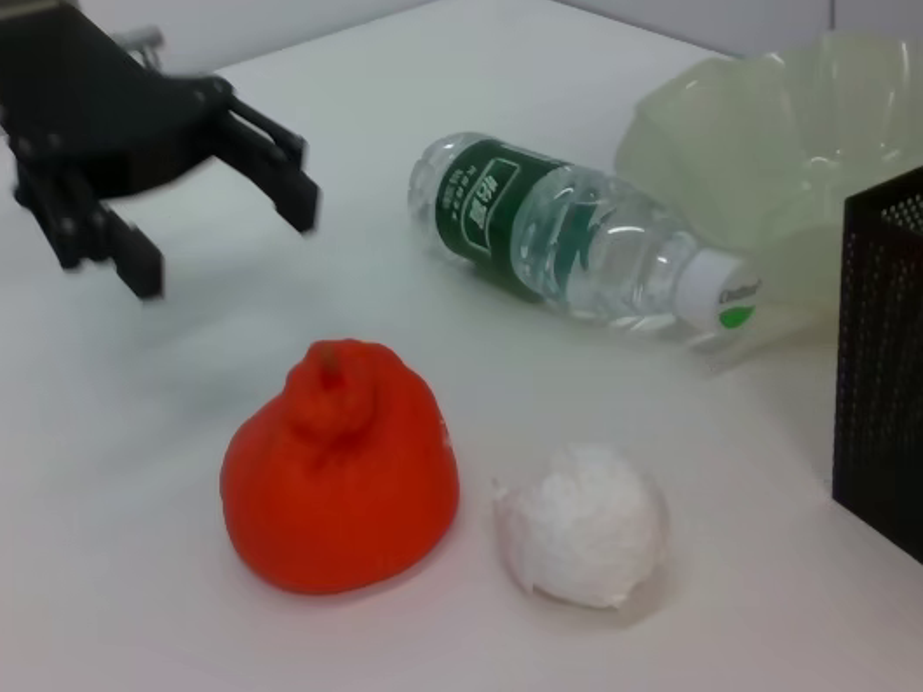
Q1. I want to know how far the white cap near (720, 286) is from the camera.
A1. about 399 millimetres

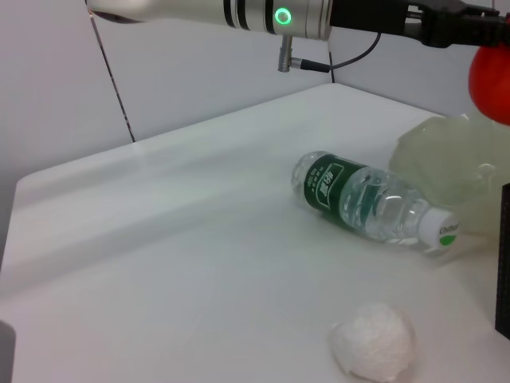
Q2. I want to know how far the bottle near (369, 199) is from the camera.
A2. about 431 millimetres

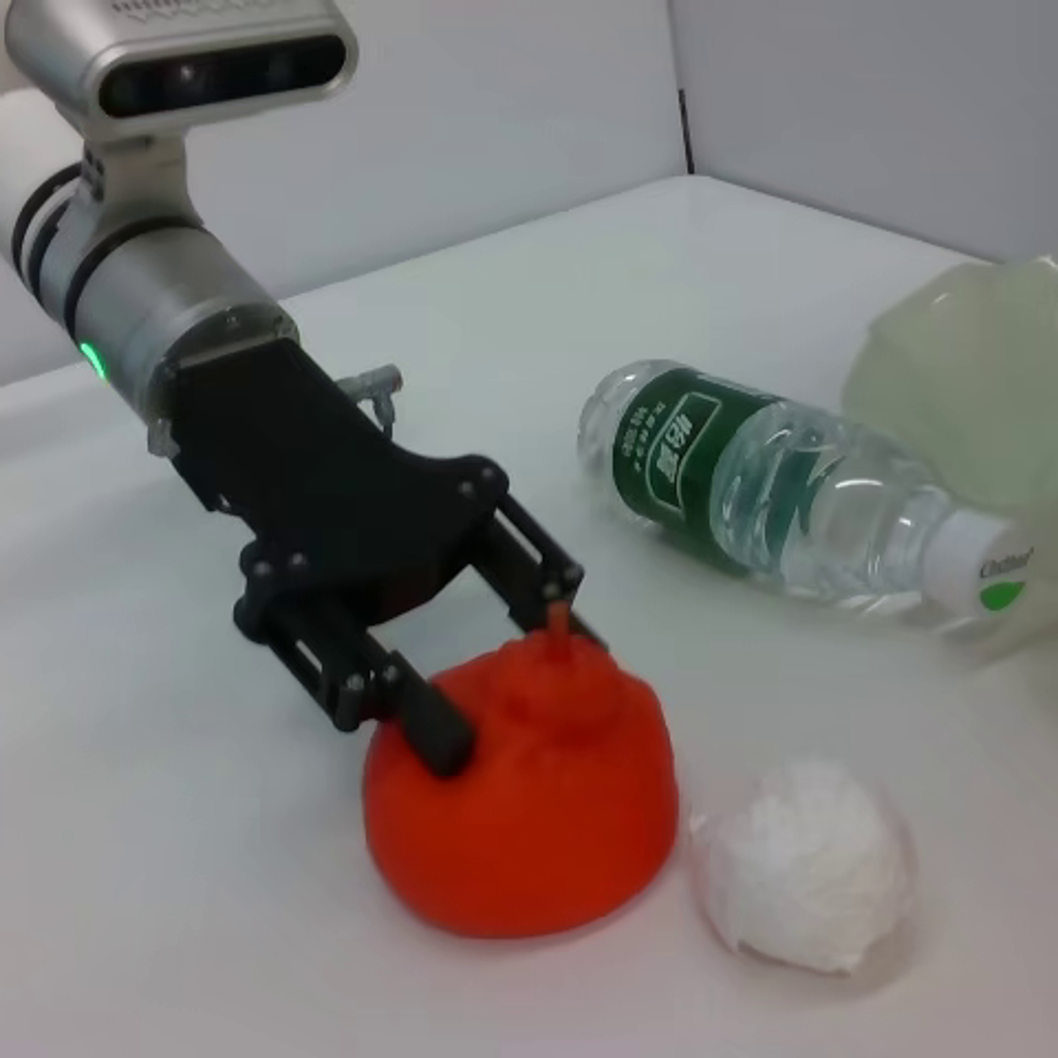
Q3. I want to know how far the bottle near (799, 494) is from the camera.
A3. about 437 millimetres

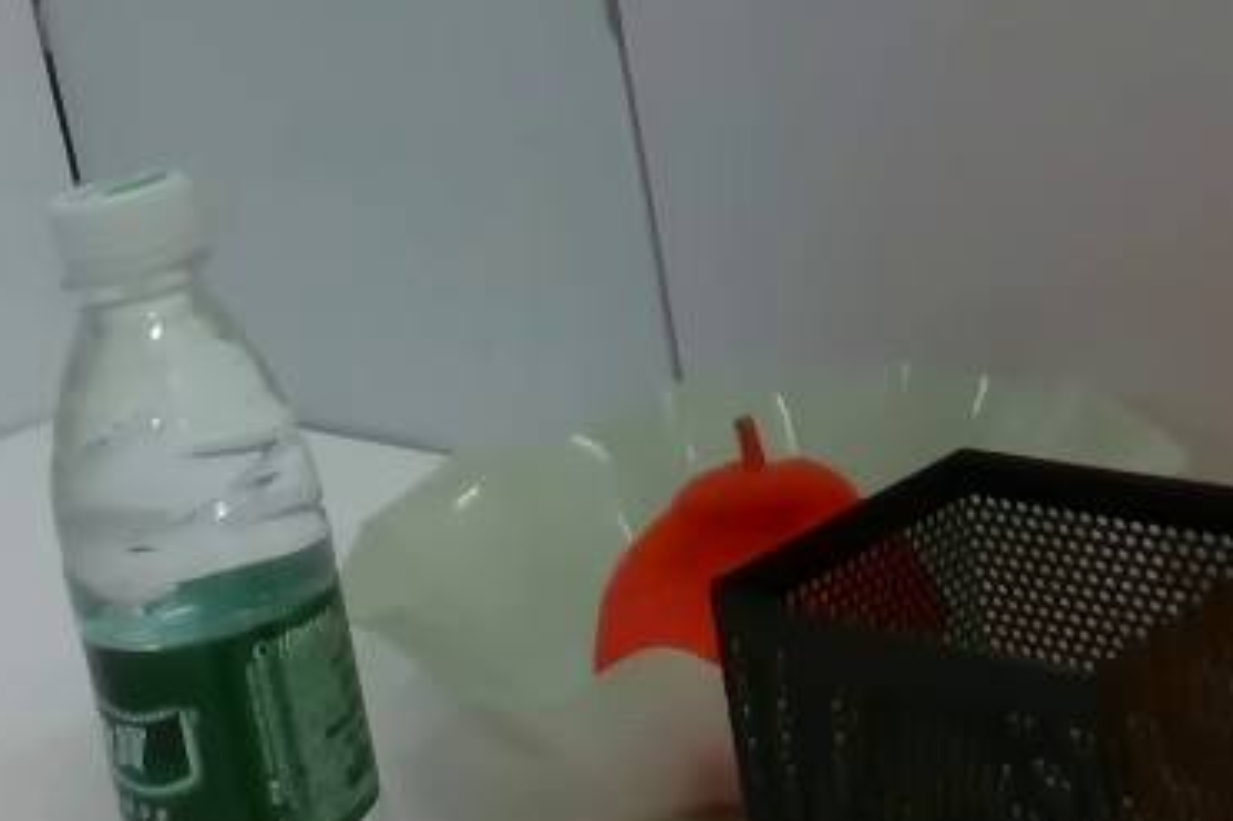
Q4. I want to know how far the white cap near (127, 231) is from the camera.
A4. about 424 millimetres

